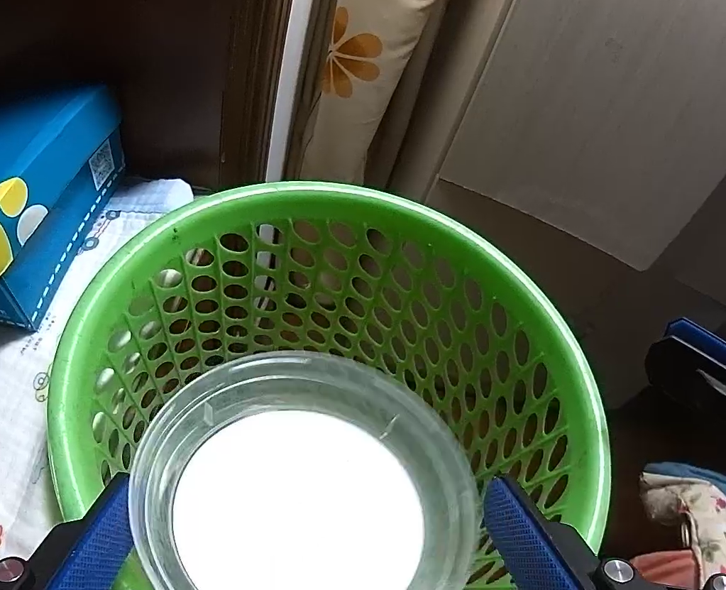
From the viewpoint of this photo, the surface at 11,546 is 13 cm away.
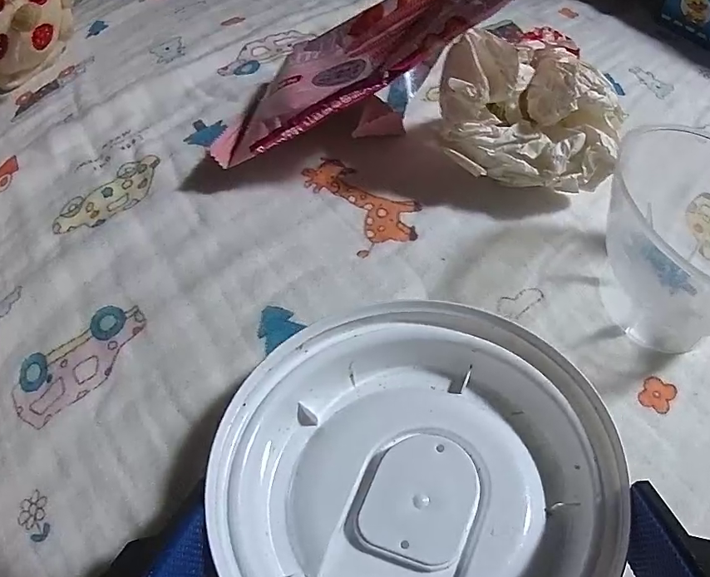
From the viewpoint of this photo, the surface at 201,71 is 23 cm away.
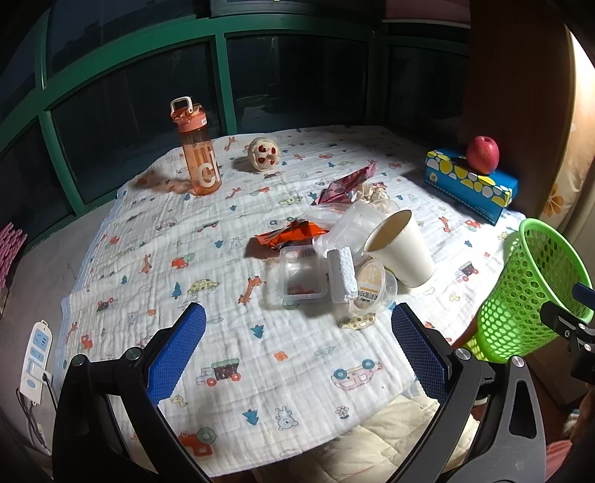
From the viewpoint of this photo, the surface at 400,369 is 20 cm away.
